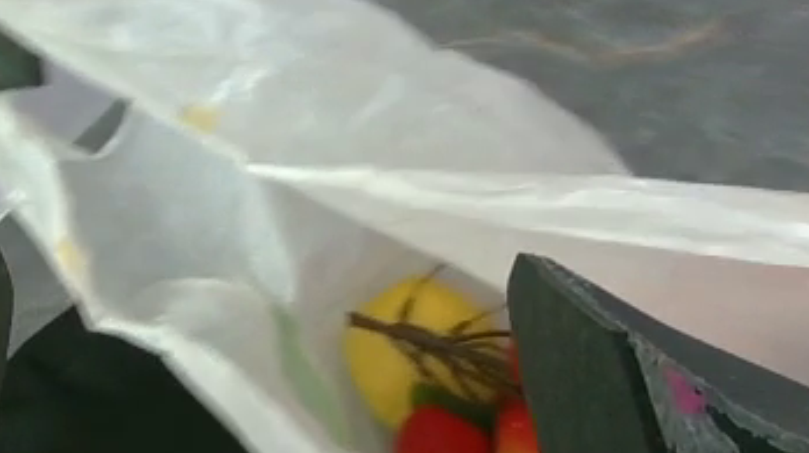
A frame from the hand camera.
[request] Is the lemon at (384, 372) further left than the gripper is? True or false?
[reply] false
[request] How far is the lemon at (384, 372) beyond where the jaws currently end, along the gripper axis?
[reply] Around 10.1 centimeters to go.
